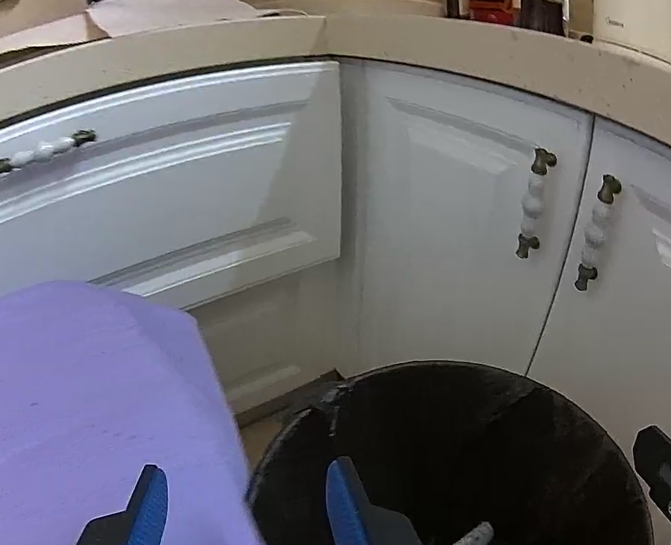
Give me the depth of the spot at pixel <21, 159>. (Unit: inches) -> The depth is 14.7 inches.
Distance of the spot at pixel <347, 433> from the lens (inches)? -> Close to 12.5 inches.
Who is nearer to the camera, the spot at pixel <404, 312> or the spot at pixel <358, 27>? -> The spot at pixel <358, 27> is nearer.
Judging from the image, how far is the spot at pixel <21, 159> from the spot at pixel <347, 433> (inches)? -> Around 15.9 inches, point to point.
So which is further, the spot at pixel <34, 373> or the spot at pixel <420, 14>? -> That would be the spot at pixel <420, 14>.
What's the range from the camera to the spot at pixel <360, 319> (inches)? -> 31.6 inches from the camera.
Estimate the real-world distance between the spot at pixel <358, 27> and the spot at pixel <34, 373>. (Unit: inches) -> That's roughly 21.2 inches.
